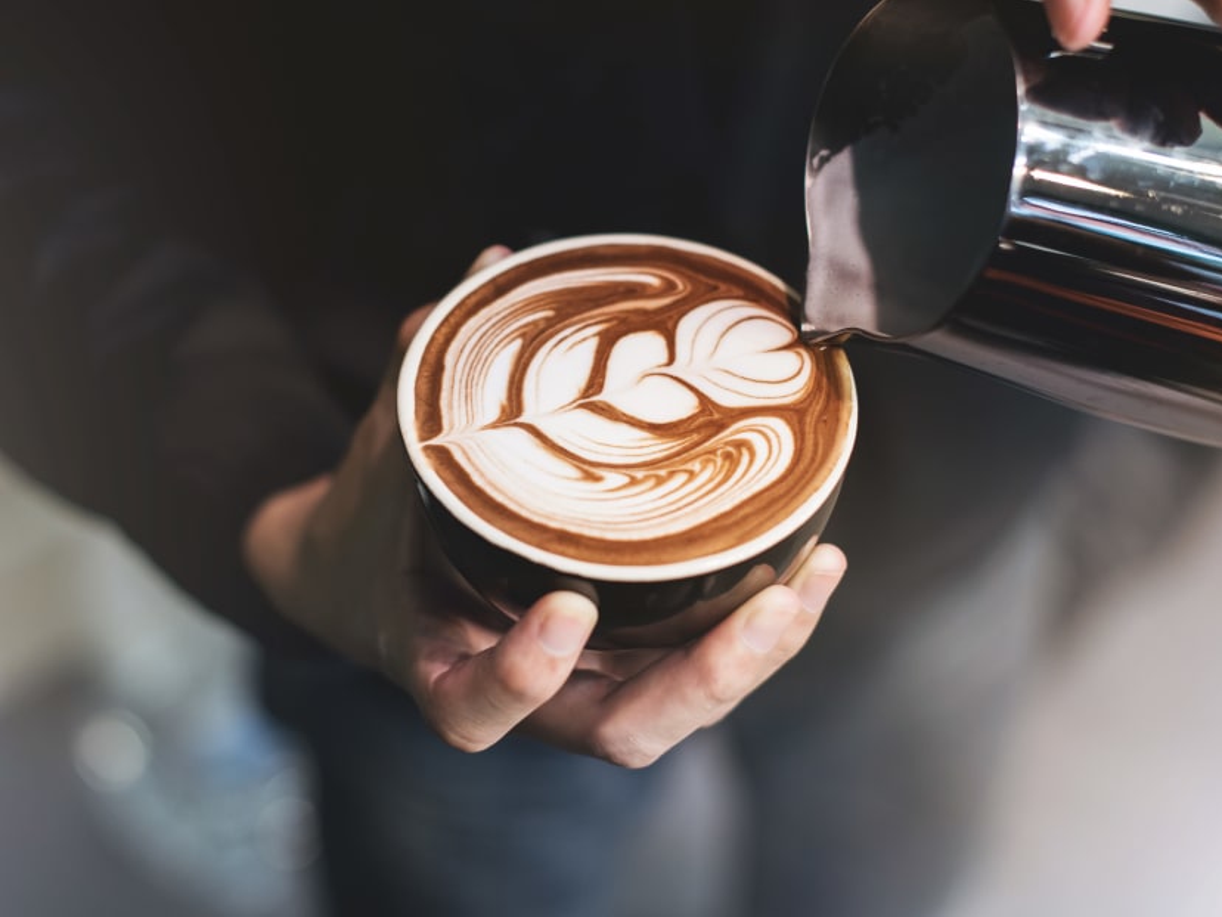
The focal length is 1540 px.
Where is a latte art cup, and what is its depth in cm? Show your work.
Pixel: (625, 433)
Edges: (399, 397), (841, 464)
Size in pixels = sqrt((841 - 399)^2 + (464 - 397)^2) = 447 px
Physical size: about 10.0 cm
Depth = focal length * physical size / size in pixels = 1540 * 10.0 / 447 = 34.5 cm
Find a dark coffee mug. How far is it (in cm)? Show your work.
Pixel: (616, 585)
Edges: (399, 412), (779, 581)
Size in pixels = sqrt((779 - 399)^2 + (581 - 412)^2) = 416 px
Physical size: about 8.6 cm
Depth = focal length * physical size / size in pixels = 1540 * 8.6 / 416 = 31.8 cm
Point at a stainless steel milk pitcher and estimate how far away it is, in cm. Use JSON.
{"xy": [1109, 213], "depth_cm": 30.1}
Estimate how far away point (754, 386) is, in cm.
35.7
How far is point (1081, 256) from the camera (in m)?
0.302
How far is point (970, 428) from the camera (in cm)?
49.5
